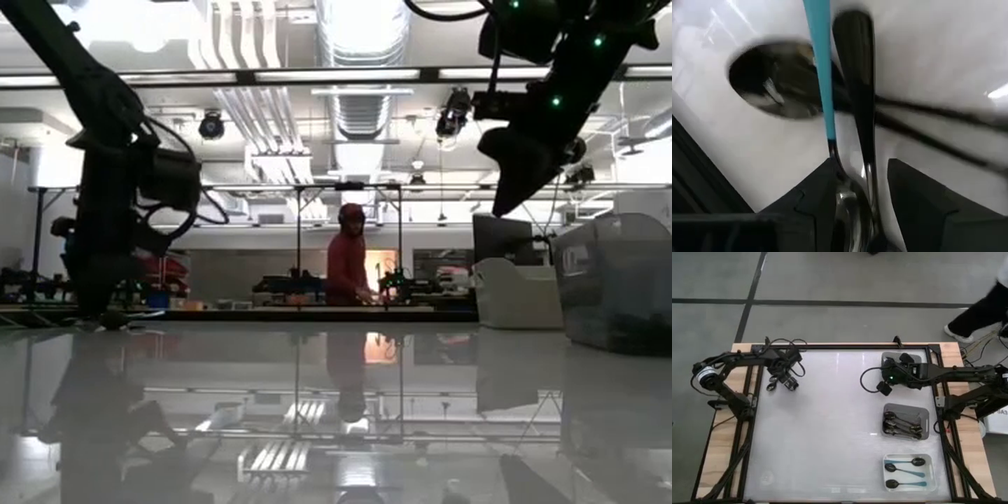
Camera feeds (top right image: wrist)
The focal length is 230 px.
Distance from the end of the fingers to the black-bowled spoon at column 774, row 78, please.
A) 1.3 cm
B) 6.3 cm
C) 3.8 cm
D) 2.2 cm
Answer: B)
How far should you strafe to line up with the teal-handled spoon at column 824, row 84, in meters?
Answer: left by 0.018 m
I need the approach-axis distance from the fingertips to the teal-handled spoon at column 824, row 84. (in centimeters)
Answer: 0.6 cm
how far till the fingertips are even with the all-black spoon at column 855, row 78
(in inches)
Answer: 0.2 in
